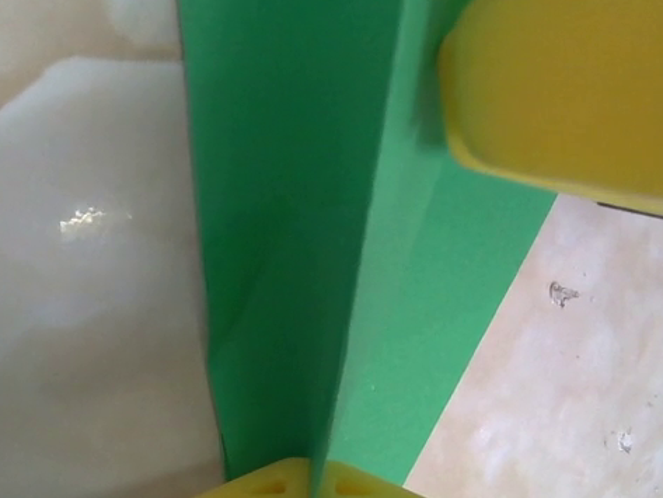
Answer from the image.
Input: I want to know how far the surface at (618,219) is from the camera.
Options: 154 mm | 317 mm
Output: 154 mm
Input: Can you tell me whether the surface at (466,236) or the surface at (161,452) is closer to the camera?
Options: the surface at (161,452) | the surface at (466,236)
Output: the surface at (161,452)
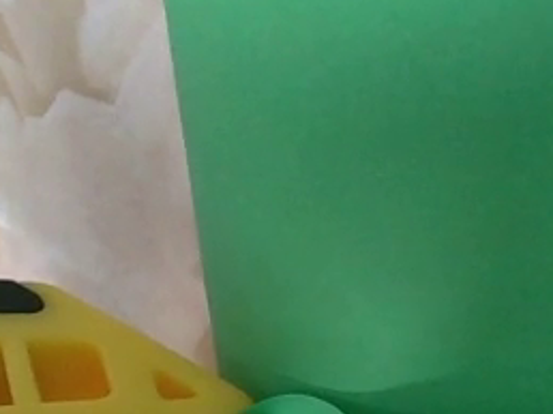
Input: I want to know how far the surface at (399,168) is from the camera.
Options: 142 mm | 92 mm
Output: 92 mm
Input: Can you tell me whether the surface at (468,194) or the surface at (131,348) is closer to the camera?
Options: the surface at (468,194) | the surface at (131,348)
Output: the surface at (468,194)
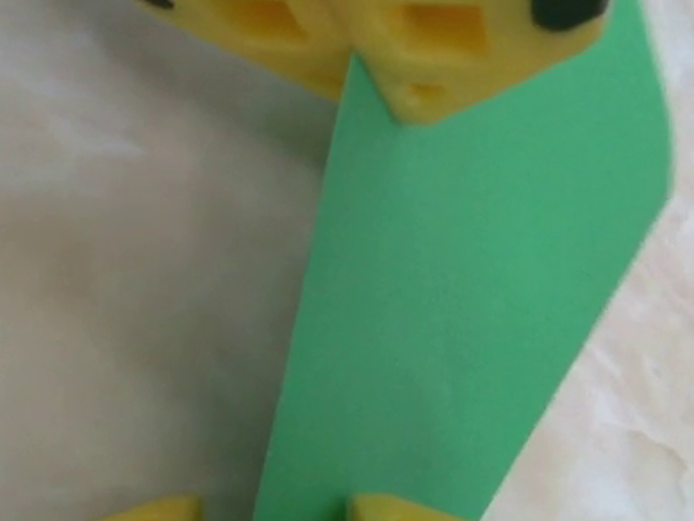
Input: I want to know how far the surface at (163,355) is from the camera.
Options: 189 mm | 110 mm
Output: 110 mm
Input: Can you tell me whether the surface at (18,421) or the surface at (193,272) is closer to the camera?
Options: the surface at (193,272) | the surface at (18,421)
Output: the surface at (18,421)
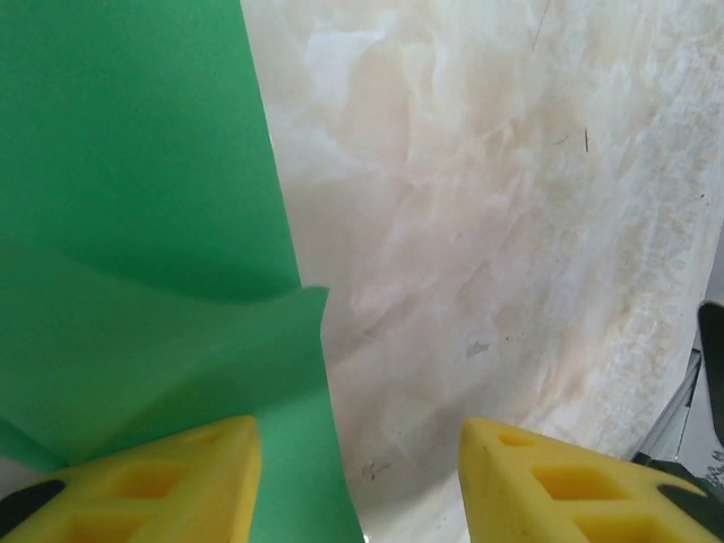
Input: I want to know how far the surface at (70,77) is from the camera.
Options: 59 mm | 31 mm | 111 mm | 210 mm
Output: 59 mm
